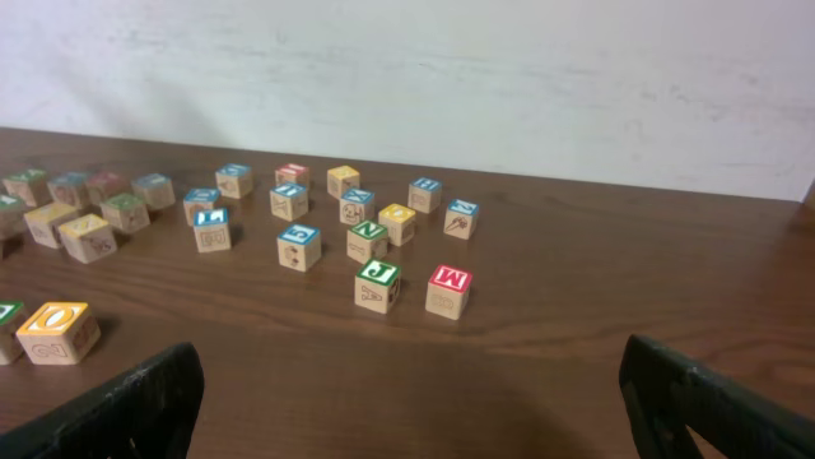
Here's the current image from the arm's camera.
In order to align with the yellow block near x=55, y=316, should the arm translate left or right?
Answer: I'm going with left.
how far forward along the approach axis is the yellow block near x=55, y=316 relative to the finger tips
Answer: About 6.1 inches, forward only.
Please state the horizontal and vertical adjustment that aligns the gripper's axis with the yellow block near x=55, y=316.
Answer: Move the gripper 9.4 inches to the left and 3.9 inches down.
